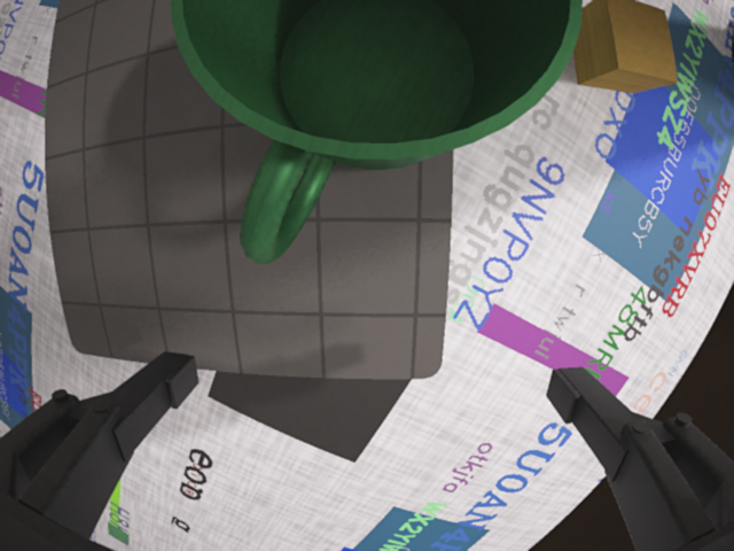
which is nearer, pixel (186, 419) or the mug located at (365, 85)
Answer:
Depth-wise, of pixel (186, 419) and the mug located at (365, 85), the nearer is the mug located at (365, 85).
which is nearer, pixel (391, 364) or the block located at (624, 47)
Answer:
Depth-wise, of pixel (391, 364) and the block located at (624, 47), the nearer is the block located at (624, 47).
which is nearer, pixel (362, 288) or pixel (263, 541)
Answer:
Depth-wise, of pixel (362, 288) and pixel (263, 541), the nearer is pixel (362, 288).
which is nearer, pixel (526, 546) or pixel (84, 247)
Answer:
Depth-wise, of pixel (526, 546) and pixel (84, 247), the nearer is pixel (84, 247).
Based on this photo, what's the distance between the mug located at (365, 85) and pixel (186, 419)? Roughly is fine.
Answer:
The segment joining the mug located at (365, 85) and pixel (186, 419) has a length of 208 millimetres.
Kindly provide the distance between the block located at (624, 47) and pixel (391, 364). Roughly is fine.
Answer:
Going straight from the block located at (624, 47) to pixel (391, 364) covers 181 millimetres.
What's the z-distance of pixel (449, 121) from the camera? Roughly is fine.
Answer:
The z-distance from the camera to pixel (449, 121) is 147 millimetres.
